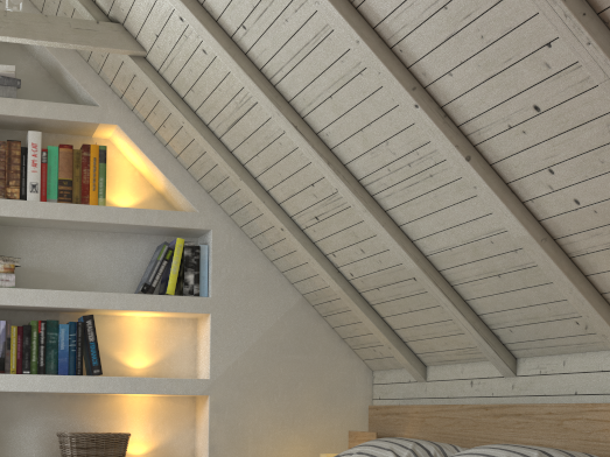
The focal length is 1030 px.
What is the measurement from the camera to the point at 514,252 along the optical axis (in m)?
2.77

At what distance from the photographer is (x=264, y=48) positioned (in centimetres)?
295

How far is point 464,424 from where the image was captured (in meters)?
3.25

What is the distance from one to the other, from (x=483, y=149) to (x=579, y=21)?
603 mm

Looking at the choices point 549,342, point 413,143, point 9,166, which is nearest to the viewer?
point 413,143

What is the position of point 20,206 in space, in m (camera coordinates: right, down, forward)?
(-1.07, -0.08, 3.82)

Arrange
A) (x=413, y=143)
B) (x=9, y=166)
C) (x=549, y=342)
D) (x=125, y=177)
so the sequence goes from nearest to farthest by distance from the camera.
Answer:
1. (x=413, y=143)
2. (x=549, y=342)
3. (x=9, y=166)
4. (x=125, y=177)

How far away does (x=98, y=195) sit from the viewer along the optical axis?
3.96 meters

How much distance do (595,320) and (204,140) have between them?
1.54 metres

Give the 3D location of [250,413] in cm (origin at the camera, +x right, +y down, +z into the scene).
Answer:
(-21, 73, 399)

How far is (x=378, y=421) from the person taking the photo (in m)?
3.85

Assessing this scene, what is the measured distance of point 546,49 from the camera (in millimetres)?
2153

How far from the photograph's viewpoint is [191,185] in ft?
13.3

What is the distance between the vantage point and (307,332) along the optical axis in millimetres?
4131

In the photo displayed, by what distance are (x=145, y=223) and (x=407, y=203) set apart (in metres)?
1.34

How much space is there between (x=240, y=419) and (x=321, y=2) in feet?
6.40

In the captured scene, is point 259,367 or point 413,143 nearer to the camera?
point 413,143

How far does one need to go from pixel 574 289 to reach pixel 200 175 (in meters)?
1.79

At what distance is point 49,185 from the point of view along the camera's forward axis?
3924 mm

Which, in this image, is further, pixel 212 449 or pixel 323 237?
pixel 212 449

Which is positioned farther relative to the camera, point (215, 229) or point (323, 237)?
point (215, 229)

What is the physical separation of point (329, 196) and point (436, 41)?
102 cm

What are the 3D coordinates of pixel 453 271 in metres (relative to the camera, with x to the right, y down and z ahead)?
(0.44, 0.13, 3.09)
